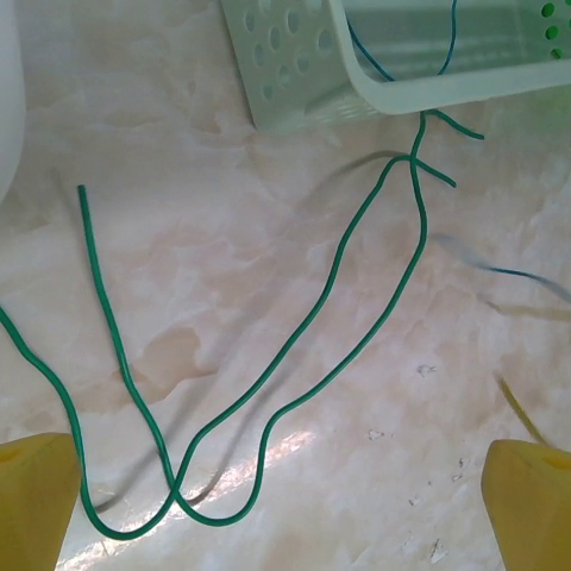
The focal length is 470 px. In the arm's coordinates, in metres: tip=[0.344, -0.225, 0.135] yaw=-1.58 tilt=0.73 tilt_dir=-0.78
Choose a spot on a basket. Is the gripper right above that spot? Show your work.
Basket: pixel (305, 76)
Spot straight below the gripper: (129, 382)
Error right in the image ~ 0.048 m
Error up in the image ~ 0.118 m
Image right, in the arm's axes = (cos(yaw), sin(yaw)) = (cos(-1.58), sin(-1.58)) = (-0.009, -1.000)
Image up, in the arm's axes = (-sin(yaw), cos(yaw)) = (1.000, -0.009)
Move = error right * image right + error up * image up = 0.048 * (-0.009, -1.000) + 0.118 * (1.000, -0.009) = (0.118, -0.049) m
Goal = tip + move = (0.344, -0.225) + (0.118, -0.049) = (0.462, -0.274) m
Distance to move = sqrt(0.118**2 + (-0.049)**2) = 0.128 m
Lined up (within 0.02 m)? 0.128 >= 0.02, so no
